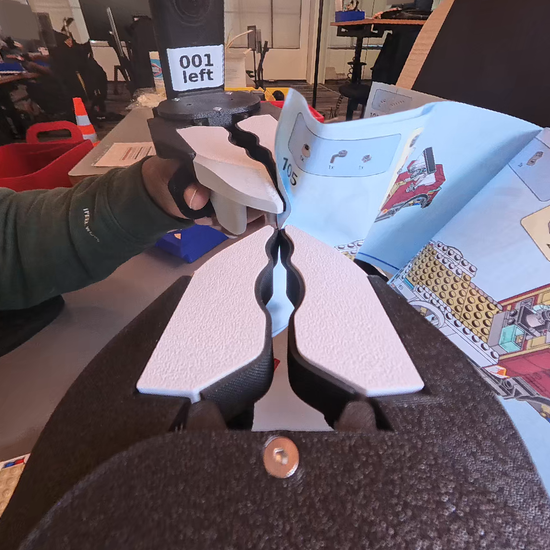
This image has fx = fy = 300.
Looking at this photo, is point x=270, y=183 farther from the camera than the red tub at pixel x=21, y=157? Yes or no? no
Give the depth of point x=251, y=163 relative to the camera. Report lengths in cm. I'd say 14.2 cm.
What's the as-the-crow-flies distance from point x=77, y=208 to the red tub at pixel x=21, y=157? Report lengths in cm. About 101.5 cm, straight-line.
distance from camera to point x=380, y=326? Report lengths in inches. The depth is 3.1 in.
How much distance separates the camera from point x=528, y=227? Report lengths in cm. Looks like 13.9 cm.
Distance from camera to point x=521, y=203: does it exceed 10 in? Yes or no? no
